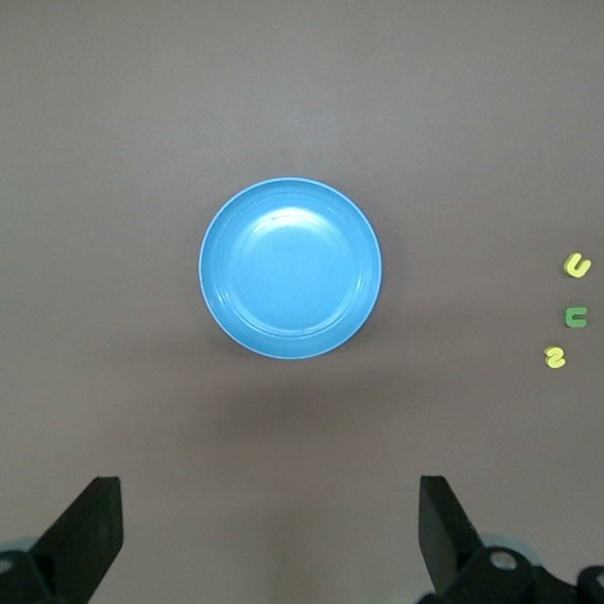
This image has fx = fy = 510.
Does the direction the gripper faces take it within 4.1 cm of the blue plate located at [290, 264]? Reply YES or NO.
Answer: NO
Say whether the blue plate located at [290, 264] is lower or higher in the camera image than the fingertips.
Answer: higher
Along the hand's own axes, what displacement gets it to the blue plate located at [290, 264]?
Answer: left: 0.6 cm, up: 6.3 cm, forward: 40.9 cm
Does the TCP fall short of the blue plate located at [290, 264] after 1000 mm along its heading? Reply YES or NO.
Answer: NO
